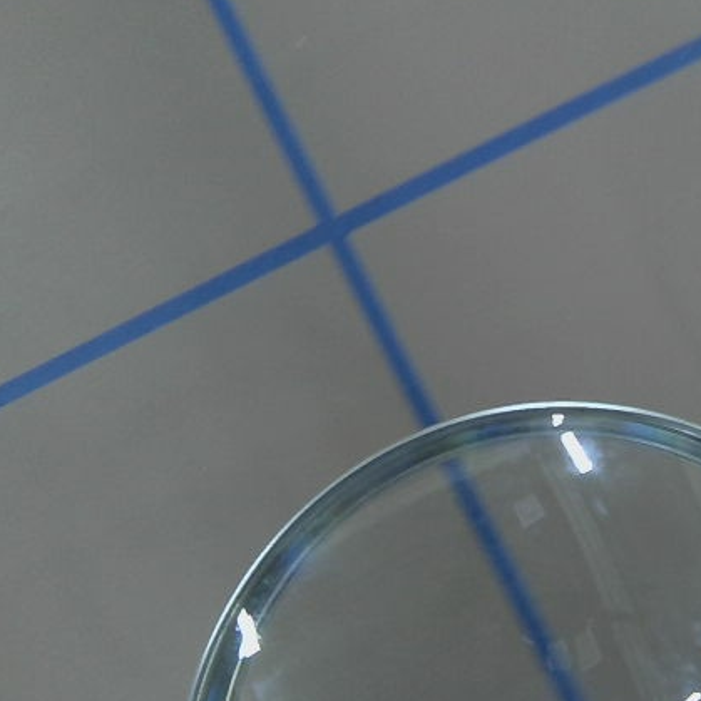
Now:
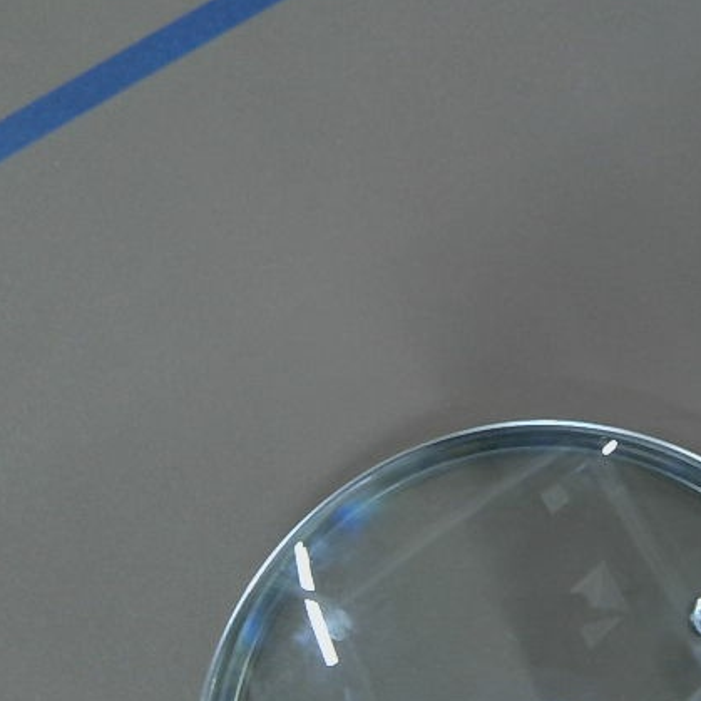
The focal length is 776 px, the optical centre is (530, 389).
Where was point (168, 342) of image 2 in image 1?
[40, 529]
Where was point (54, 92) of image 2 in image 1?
out of view
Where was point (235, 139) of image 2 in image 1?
[79, 418]
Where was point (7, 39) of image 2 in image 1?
out of view
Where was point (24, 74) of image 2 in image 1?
out of view
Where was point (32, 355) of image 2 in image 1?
out of view
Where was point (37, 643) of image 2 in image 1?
out of view
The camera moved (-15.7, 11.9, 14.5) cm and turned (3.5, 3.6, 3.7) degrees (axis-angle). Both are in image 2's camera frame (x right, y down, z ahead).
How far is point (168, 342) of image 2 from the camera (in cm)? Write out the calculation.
Match in image 1: (40, 529)
Lens distortion: small
Without the rotation = (40, 529) rotated by (-3.5, -3.6, -3.7) degrees = (-27, 621)
Disparity in y = 621 - 342 = 279 px
Pixels from centre = 621 - 389 = 232 px
Depth = (focal length × move down - pixels from centre × move ahead) / disparity = (776 × 11.9 - 232 × 14.5) / 279 = (9234.4 - 3364) / 279 = 5870.4 / 279 = 21.0 cm
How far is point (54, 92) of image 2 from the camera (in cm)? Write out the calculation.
Match in image 1: out of view, so can't triangulate
Depth by eye ≈ 21.4 cm
